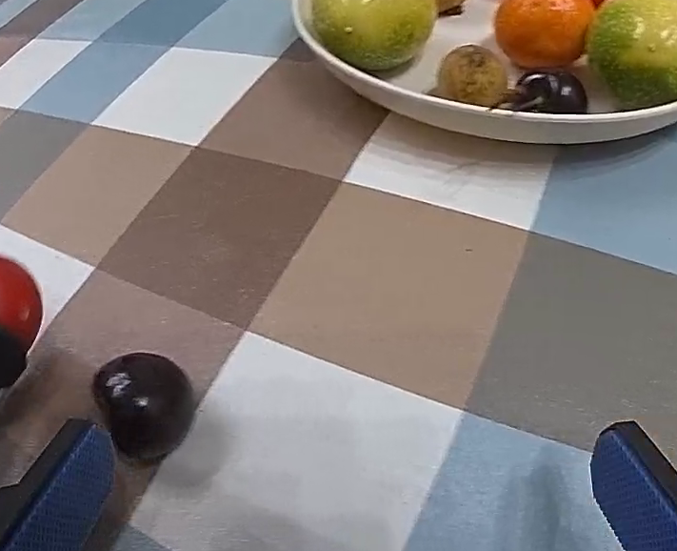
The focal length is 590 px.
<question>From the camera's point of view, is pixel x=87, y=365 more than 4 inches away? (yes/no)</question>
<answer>Yes</answer>
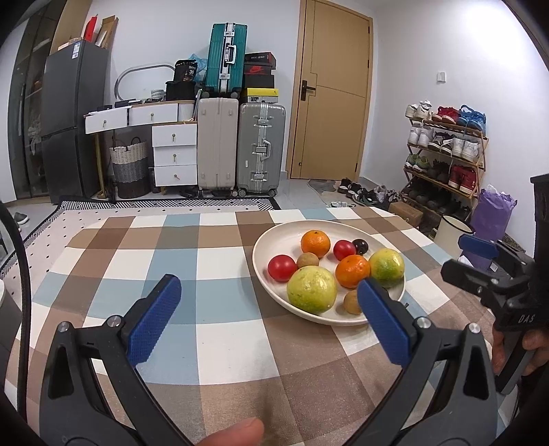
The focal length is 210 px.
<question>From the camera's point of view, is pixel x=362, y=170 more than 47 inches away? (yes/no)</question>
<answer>Yes</answer>
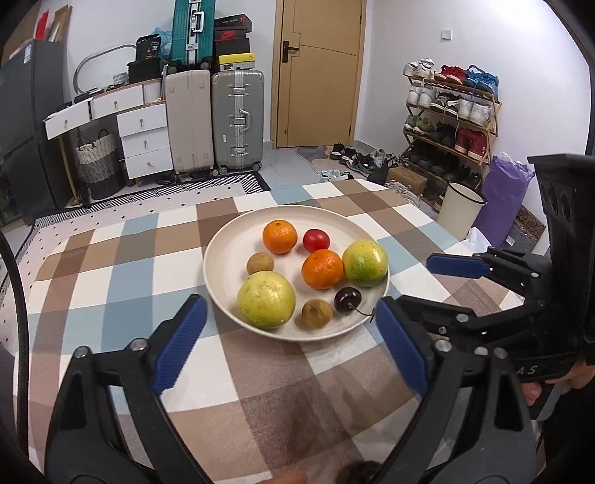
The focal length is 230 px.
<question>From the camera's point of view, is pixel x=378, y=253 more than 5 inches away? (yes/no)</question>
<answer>Yes</answer>
